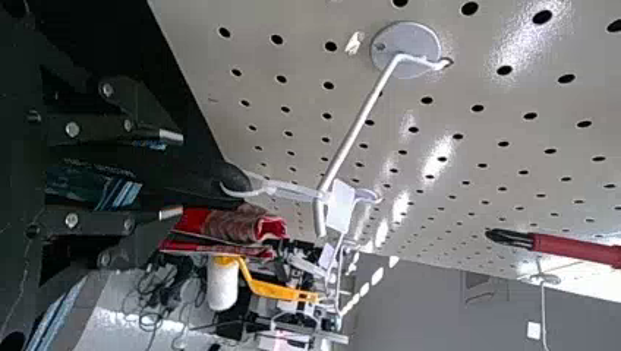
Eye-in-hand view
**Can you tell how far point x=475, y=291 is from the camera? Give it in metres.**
about 2.69 m

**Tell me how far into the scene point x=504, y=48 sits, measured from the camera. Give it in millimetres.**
about 145 mm

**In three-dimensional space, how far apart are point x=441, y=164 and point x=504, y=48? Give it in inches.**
about 4 in

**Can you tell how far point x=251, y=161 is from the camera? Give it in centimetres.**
about 30 cm

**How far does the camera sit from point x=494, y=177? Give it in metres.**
about 0.24 m

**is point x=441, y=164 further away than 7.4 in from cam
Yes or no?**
yes

